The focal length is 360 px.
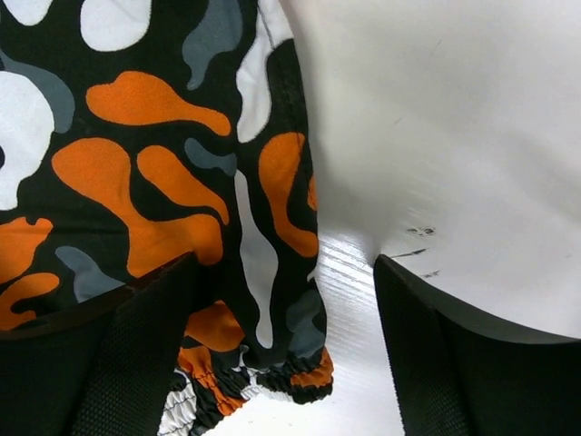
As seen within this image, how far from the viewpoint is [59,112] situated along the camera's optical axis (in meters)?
0.125

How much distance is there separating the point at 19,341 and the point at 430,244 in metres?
0.141

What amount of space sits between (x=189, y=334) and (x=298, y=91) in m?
0.104

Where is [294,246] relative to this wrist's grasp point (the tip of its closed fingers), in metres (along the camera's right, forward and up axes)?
(0.008, -0.008, 0.009)

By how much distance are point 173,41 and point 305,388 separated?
146 mm

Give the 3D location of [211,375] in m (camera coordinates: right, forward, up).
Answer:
(-0.033, 0.154, -0.066)

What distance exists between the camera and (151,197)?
136 millimetres

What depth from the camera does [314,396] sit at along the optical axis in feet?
0.538

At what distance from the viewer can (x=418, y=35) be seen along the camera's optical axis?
0.389ft

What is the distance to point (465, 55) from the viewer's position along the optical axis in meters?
0.121

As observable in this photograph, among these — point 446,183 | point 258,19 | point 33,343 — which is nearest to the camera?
point 33,343

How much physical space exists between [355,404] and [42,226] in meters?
0.179

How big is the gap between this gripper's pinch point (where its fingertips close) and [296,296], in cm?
1.5

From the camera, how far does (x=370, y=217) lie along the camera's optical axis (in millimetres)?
150

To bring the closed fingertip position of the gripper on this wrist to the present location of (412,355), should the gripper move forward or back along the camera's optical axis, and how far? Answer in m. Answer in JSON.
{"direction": "back", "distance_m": 0.050}

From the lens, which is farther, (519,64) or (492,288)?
(492,288)

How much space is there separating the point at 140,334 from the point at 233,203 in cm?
5.6

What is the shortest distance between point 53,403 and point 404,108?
128mm

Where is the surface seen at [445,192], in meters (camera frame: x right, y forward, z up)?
(0.063, 0.143, 0.011)

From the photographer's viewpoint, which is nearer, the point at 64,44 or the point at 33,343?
the point at 33,343

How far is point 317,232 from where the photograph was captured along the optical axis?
0.474ft

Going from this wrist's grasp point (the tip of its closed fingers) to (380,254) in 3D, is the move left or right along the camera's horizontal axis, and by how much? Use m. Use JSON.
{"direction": "right", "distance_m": 0.044}

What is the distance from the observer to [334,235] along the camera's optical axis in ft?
0.506

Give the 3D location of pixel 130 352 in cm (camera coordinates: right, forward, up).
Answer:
(-4.1, 9.4, -3.4)

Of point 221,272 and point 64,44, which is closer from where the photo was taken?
point 64,44

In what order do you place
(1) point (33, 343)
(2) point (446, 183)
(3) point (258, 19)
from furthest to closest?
(2) point (446, 183) > (3) point (258, 19) > (1) point (33, 343)

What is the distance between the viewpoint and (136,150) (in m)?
0.129
